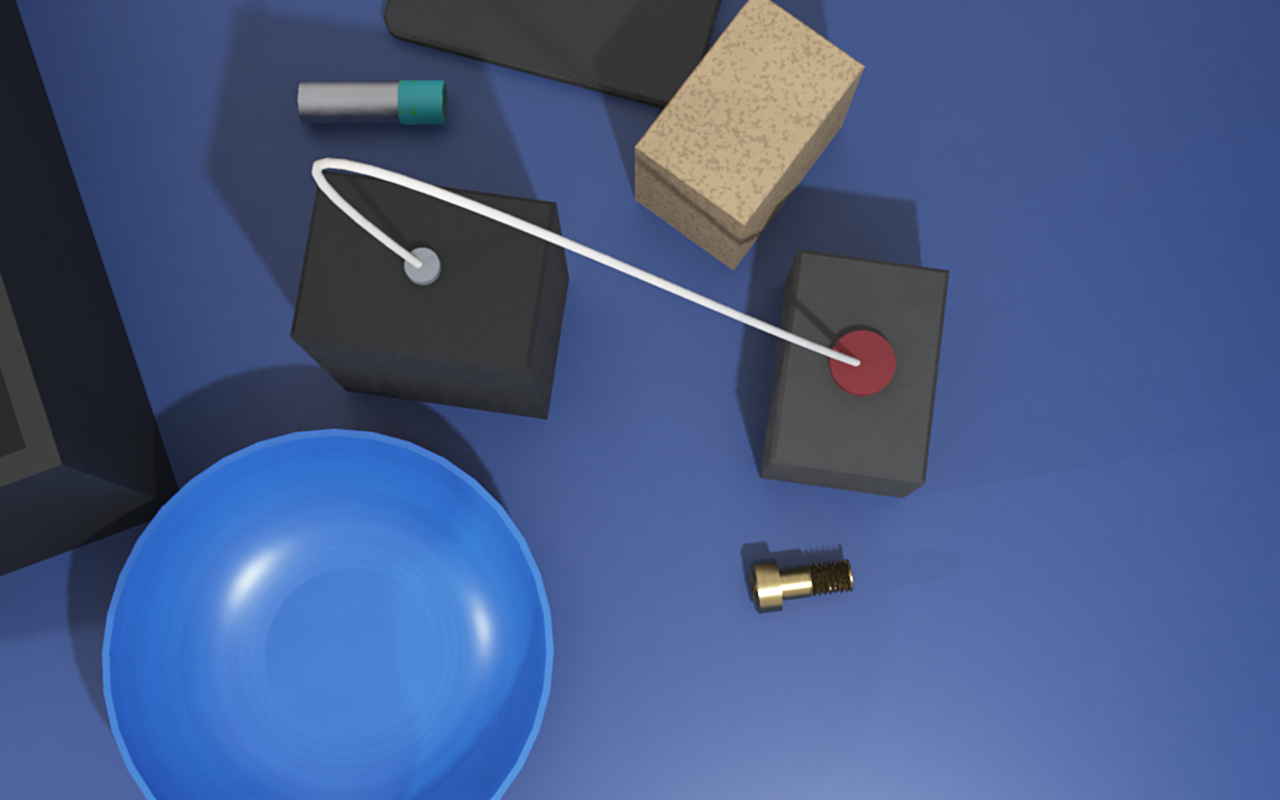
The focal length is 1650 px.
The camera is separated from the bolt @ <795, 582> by 0.756 meters.
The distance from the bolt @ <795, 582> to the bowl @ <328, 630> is 0.218 meters.
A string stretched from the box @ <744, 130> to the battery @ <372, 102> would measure 0.189 meters.
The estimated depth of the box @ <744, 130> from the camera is 0.724 meters.
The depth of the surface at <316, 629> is 0.768 meters.
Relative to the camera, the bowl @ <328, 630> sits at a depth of 0.768 meters.
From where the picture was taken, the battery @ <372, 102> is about 0.792 meters away.
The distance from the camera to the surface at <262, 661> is 0.765 meters.
